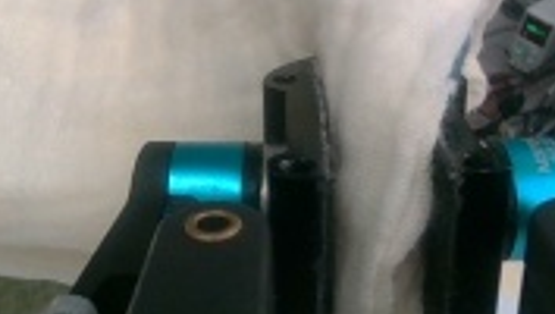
How far off is point (79, 67) from whoever took this picture? Use a full sentence.
=> Looking through the camera, point (79, 67) is about 10.9 centimeters away.
Point (528, 89): less than 70 centimeters from camera?
=> no
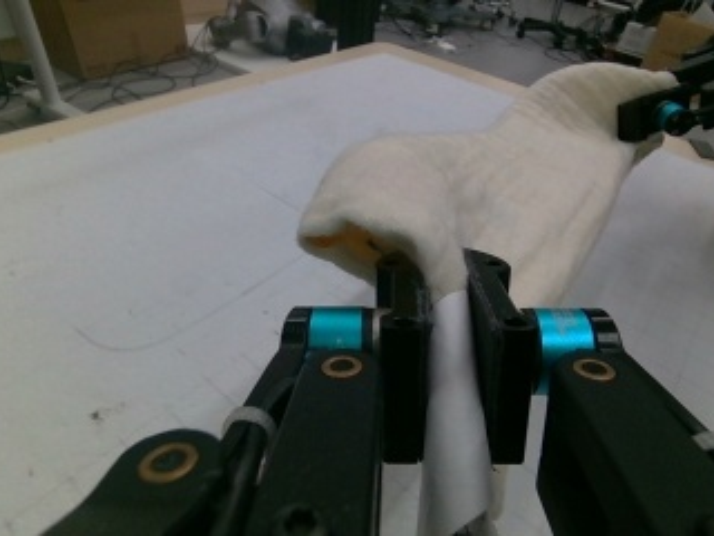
How far off is point (224, 378) from whoever took this picture? Use a full sentence.
=> Looking through the camera, point (224, 378) is about 22.0 centimeters away.
Point (61, 420): less than 15 centimeters from camera?
=> no
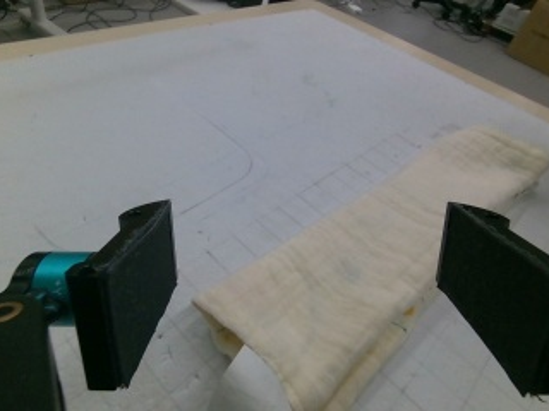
How far off is point (338, 286) from whoever took this picture? Use a full sentence.
=> Looking through the camera, point (338, 286) is about 19.1 centimeters away.
Point (211, 55): less than 20 centimeters from camera?
=> no
